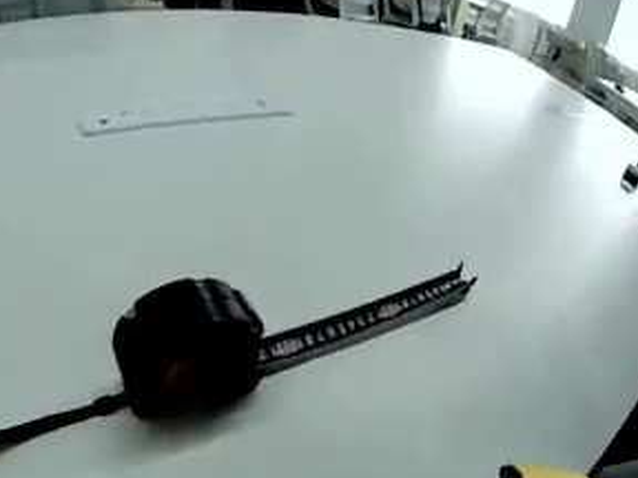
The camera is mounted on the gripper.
Operator: How far back from the lens is the case at column 189, row 346? Give it in millimetres. Roughly is fine.
Robot: approximately 235 millimetres
Operator: How far back from the lens is the spot at column 373, row 211? Give it in millimetres. Roughly is fine.
Robot: approximately 503 millimetres
Operator: How far back from the lens is the spot at column 566, row 246? Give it in millimetres. Roughly is fine.
Robot: approximately 569 millimetres
